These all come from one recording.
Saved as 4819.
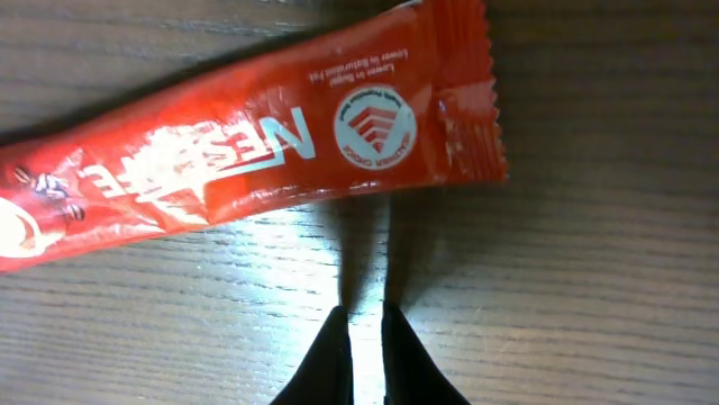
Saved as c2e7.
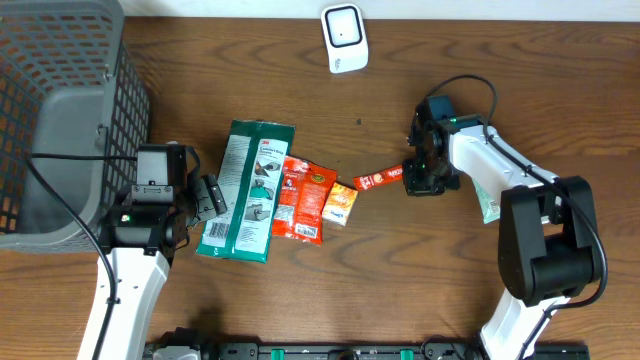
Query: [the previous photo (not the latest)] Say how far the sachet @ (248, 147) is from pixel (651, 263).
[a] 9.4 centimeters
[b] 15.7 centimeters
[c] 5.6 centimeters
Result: [a] 9.4 centimeters
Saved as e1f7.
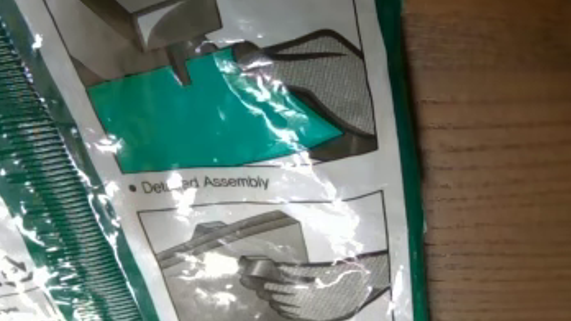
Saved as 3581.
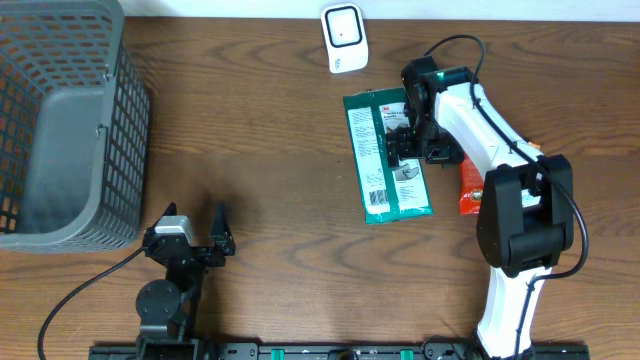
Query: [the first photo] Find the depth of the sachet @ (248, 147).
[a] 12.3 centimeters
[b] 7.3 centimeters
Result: [b] 7.3 centimeters
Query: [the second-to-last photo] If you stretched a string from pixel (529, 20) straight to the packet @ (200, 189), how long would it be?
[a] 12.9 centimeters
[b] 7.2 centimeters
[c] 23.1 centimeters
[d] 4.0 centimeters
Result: [b] 7.2 centimeters
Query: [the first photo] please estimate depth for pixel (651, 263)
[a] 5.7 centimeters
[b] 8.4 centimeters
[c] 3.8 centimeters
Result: [b] 8.4 centimeters
